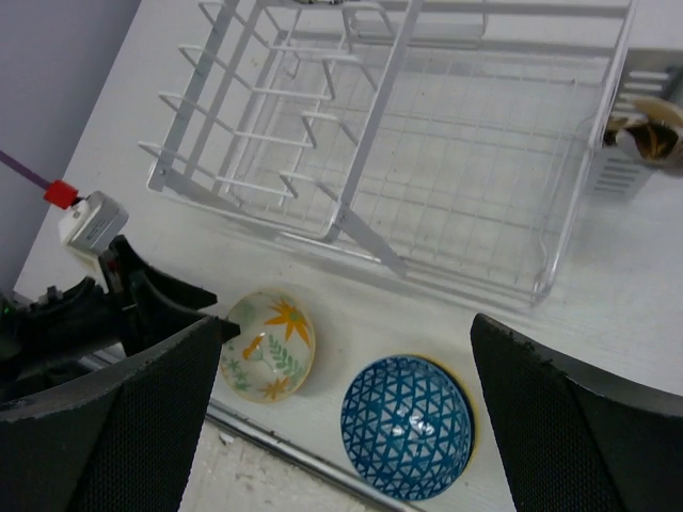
tool tip to the blue mosaic bowl at [407, 413] along axis ... 0.062 m
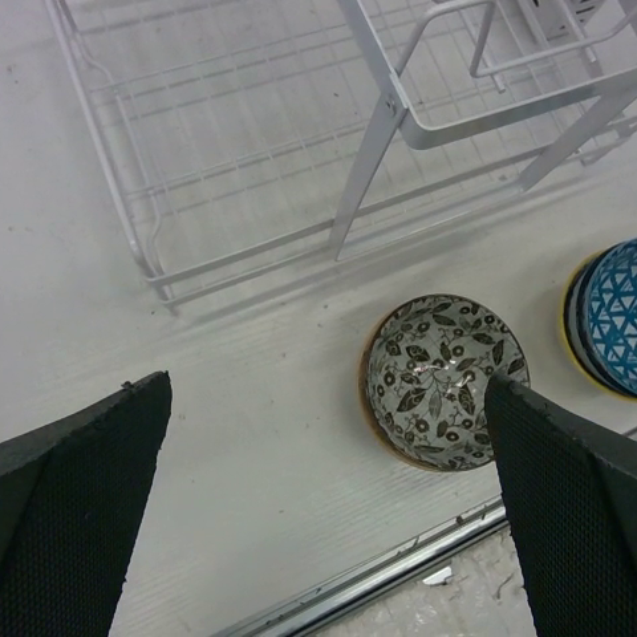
tool tip to the bowl at [431, 354] along axis ... 0.162 m
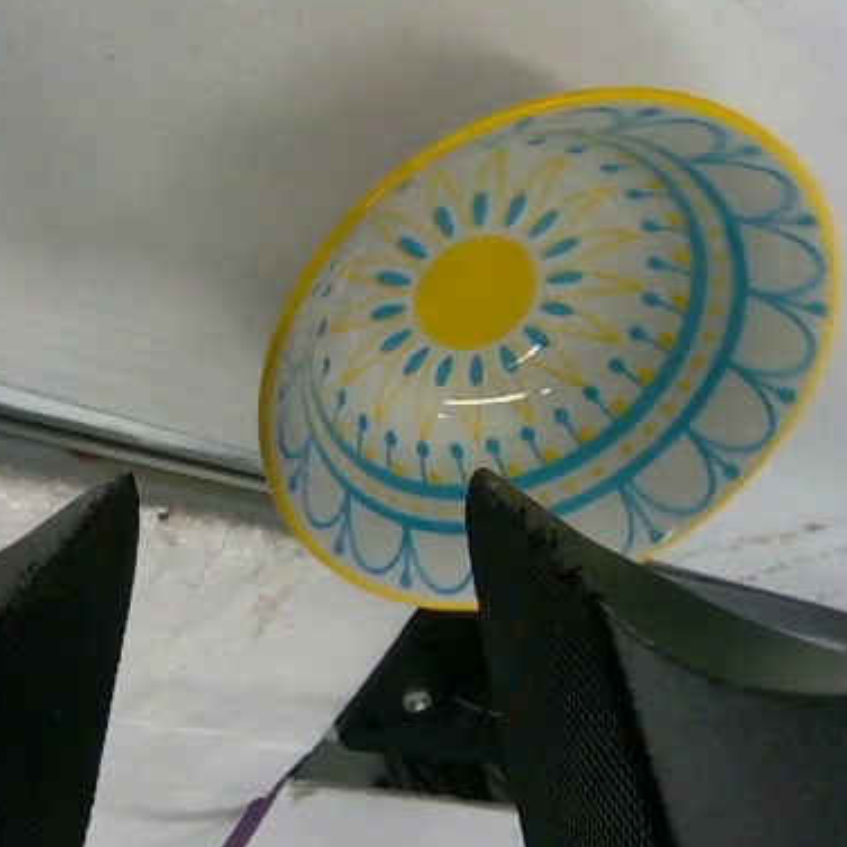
tool tip to the floral bowl at [576, 304] along axis ... 0.064 m
